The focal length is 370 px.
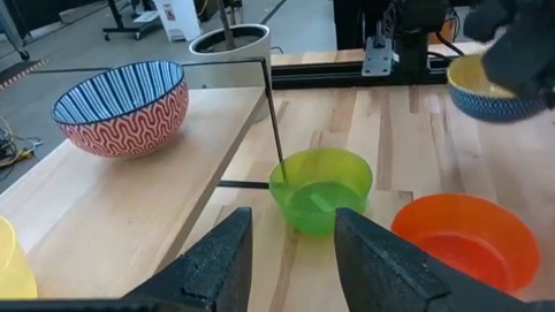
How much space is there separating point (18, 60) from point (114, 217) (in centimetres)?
509.5

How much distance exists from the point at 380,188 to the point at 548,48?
8.78 inches

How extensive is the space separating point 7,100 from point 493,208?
4059 millimetres

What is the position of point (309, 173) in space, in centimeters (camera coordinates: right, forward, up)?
(4.0, 48.7, -2.2)

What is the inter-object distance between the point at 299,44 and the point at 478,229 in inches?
107.86

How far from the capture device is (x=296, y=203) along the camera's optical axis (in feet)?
1.524

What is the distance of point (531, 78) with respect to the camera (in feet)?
1.005

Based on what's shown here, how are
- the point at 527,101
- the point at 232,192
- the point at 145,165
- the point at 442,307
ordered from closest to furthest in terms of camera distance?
1. the point at 442,307
2. the point at 145,165
3. the point at 527,101
4. the point at 232,192

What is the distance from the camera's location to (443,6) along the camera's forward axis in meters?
0.559

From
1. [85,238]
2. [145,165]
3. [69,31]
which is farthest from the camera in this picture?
[69,31]

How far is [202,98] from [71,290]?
24.8 cm

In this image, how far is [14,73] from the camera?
12.863ft

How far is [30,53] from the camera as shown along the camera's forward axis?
174.80 inches

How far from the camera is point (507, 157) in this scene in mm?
478

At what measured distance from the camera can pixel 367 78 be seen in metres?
0.680

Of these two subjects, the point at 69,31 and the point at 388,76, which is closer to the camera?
the point at 388,76

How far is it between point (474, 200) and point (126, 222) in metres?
0.318

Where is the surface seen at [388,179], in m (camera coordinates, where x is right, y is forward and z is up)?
(0.140, 0.479, -0.029)

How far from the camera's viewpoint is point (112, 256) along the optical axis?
0.241 meters

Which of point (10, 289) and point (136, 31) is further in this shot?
point (136, 31)

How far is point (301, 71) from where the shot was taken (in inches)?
29.46

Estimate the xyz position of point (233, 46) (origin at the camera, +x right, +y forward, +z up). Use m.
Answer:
(-0.073, 0.609, 0.179)

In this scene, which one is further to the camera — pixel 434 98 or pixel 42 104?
pixel 42 104
